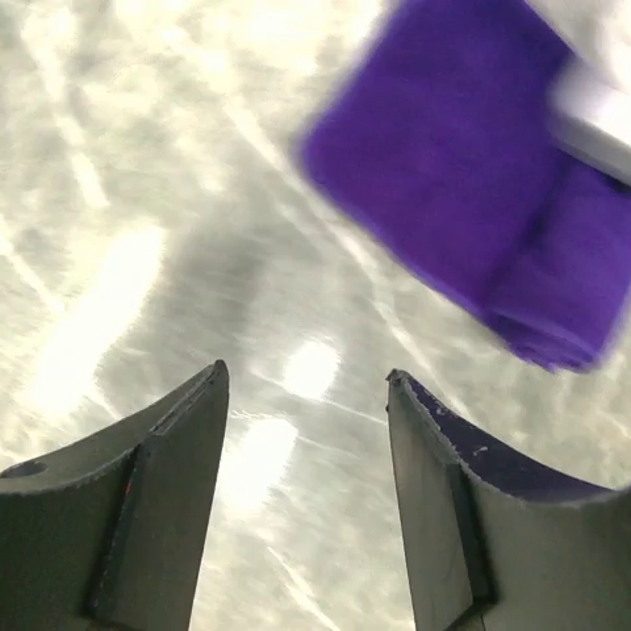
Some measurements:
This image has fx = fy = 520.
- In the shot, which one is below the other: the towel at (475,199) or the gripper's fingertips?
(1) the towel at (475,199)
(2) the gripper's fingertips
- (2)
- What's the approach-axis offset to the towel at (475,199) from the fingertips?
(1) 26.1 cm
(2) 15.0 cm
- (2)
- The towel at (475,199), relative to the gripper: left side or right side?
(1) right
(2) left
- (1)
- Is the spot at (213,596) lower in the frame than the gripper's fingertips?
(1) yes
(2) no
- (1)
